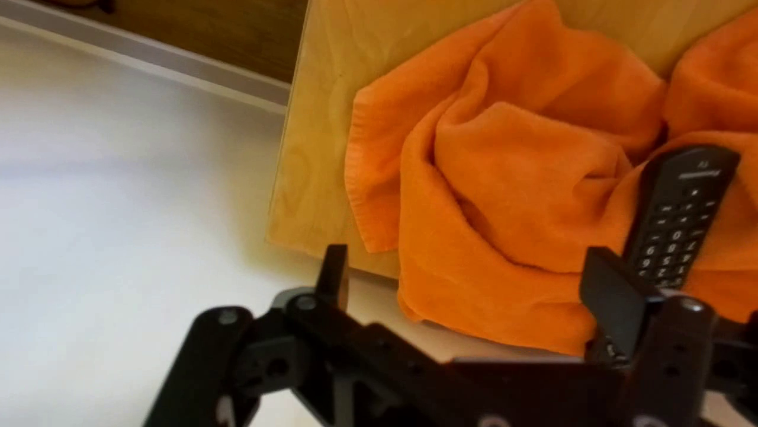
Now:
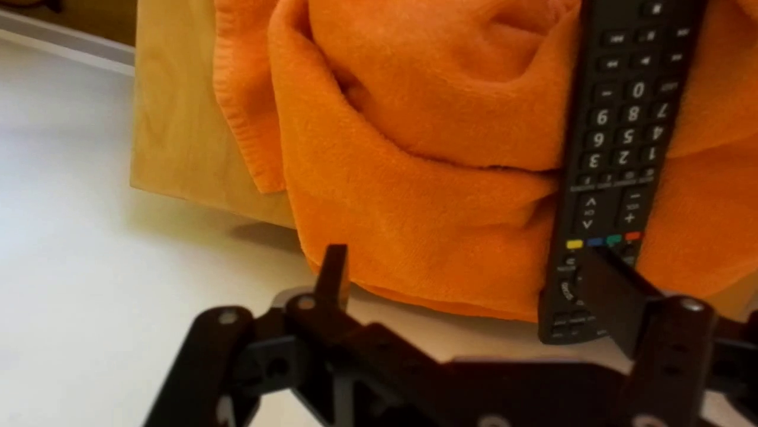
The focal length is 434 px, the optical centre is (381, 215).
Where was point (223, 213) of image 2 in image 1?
hidden
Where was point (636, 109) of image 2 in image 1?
[674, 245]
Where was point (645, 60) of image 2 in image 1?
[683, 219]
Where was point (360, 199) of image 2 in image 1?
[467, 284]
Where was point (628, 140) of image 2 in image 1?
[665, 262]
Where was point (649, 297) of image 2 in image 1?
on the gripper
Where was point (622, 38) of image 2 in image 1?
[669, 208]
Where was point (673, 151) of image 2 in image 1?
[695, 266]
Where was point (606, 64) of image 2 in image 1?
[657, 221]
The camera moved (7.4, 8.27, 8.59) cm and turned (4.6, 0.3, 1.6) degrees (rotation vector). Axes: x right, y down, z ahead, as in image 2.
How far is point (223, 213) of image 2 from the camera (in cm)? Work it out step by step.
Match in image 1: hidden, so can't triangulate
Estimated depth ≈ 42.6 cm
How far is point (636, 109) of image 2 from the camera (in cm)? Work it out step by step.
Match in image 1: (674, 245)
Lens distortion: small
With the camera's turn undone = (674, 245) rotated by (-4.6, -0.3, -1.6) degrees = (674, 272)
Parallax in y = 272 - 109 = 163 px
Pixels from centre = 272 - 215 = 57 px
Depth = (focal length × move down - pixels from centre × move ahead) / parallax = (434 × 8.27 - 57 × 8.59) / 163 = (3589.18 - 489.63) / 163 = 3099.55 / 163 = 19.0 cm
